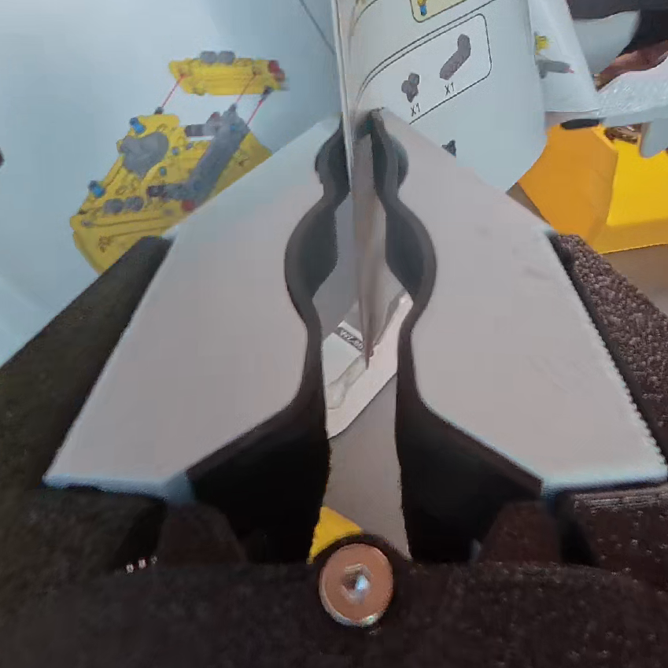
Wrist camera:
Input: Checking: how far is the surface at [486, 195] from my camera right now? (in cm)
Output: 10.3 cm
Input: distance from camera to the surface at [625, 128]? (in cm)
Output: 53.7 cm
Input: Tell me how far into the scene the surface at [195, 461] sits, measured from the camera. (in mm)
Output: 71 mm
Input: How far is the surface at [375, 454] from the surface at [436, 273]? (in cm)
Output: 26.8 cm
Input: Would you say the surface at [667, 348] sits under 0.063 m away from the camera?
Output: nope
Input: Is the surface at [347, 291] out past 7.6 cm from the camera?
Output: yep
